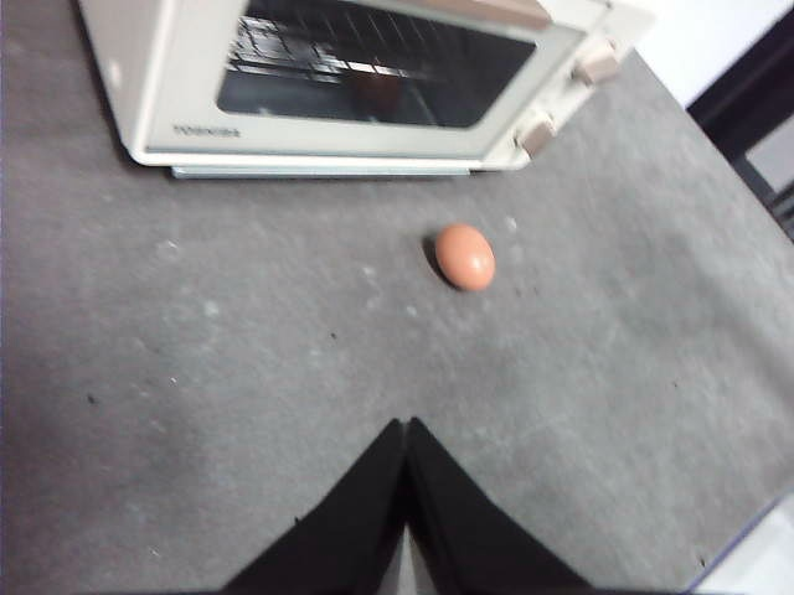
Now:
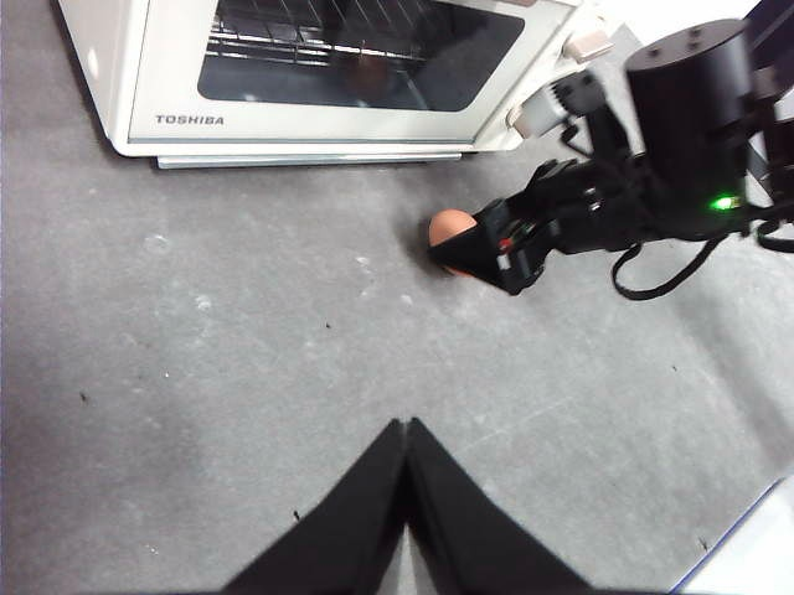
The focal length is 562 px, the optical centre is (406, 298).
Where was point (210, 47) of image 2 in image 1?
[229, 62]
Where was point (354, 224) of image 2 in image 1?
[361, 236]
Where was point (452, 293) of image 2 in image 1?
[456, 306]
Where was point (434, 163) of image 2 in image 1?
[443, 179]
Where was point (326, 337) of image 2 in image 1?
[331, 347]
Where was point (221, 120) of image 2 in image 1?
[237, 133]
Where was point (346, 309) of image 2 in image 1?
[351, 319]
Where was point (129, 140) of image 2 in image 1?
[147, 150]
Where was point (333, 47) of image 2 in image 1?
[346, 64]
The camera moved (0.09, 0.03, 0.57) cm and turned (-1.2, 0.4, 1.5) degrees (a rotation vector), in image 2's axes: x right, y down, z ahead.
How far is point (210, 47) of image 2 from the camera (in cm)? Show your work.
In image 1: (229, 62)
Lens distortion: small
With the camera's turn undone = (229, 62) rotated by (1.2, -0.4, -1.5) degrees = (217, 52)
Shift in x = 217 - 210 = 7 px, too small to triangulate
Estimated depth ≈ 30.5 cm
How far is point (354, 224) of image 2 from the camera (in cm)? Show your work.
In image 1: (361, 236)
Lens distortion: small
With the camera's turn undone = (361, 236) rotated by (1.2, -0.4, -1.5) degrees = (355, 225)
Shift in x = 355 - 354 = 1 px, too small to triangulate
Estimated depth ≈ 43.8 cm
